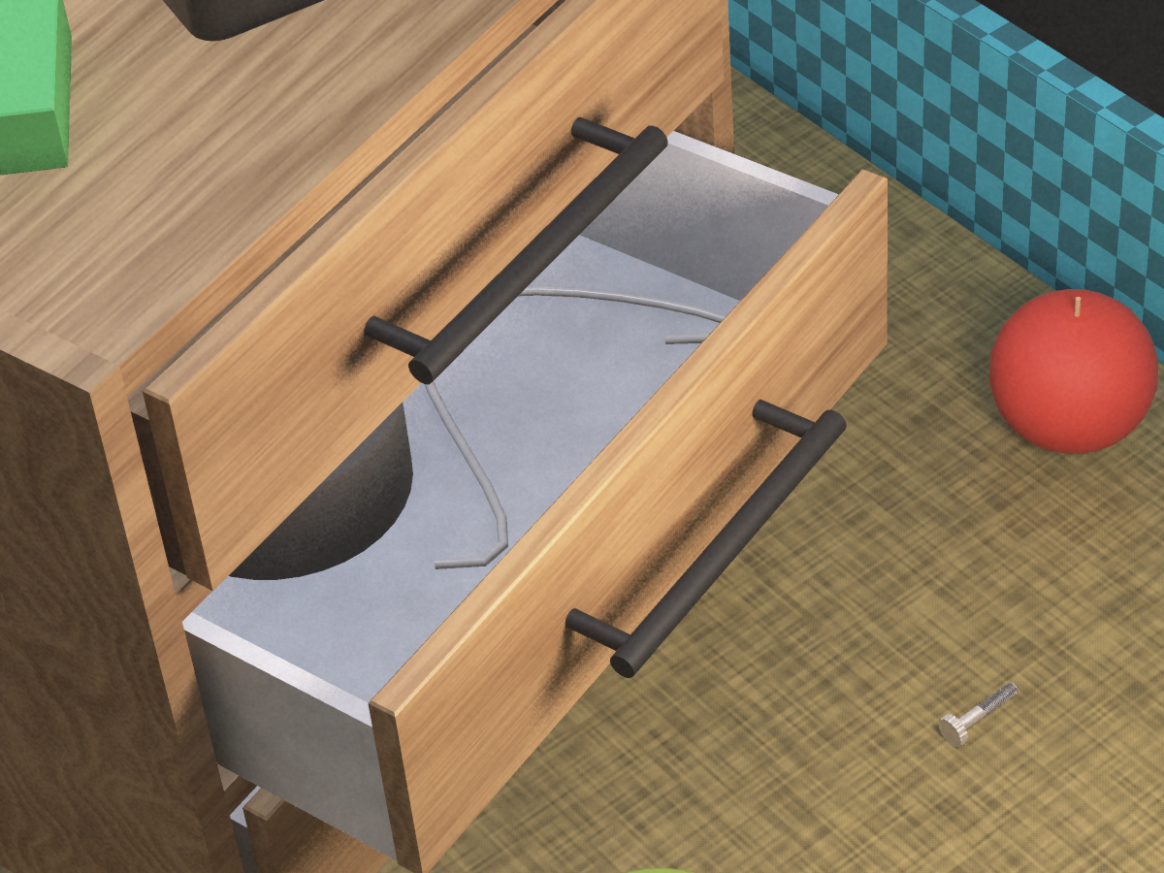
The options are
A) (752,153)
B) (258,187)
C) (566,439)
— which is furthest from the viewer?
(752,153)

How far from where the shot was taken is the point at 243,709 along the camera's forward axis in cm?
111.3

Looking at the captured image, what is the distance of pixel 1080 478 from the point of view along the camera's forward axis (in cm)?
140.5

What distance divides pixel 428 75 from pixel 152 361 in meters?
0.159

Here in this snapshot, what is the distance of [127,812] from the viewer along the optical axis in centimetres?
117.4

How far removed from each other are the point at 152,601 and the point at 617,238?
360 millimetres

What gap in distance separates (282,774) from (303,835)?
0.066 meters

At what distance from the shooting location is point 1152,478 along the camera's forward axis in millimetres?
1402

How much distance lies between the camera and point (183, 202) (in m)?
1.043

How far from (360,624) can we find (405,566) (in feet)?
0.112

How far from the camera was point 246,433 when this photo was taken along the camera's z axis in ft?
3.424

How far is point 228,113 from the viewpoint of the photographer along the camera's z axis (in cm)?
107.6

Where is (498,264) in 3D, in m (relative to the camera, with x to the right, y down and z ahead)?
(-0.032, -0.066, 1.146)

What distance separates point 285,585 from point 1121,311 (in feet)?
1.388

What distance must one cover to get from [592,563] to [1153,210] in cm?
43.4

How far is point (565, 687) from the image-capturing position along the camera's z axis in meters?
1.149

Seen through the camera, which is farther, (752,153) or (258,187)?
(752,153)

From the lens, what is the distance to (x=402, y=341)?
107.5 centimetres

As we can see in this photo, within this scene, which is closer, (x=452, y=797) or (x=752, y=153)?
(x=452, y=797)

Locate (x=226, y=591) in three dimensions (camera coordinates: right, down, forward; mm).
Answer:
(-144, 62, 1215)

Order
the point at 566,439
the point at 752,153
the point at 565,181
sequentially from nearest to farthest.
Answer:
the point at 565,181 → the point at 566,439 → the point at 752,153

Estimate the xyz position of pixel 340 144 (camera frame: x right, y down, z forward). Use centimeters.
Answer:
(-8.5, -10.3, 106.0)

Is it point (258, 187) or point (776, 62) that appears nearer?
point (258, 187)
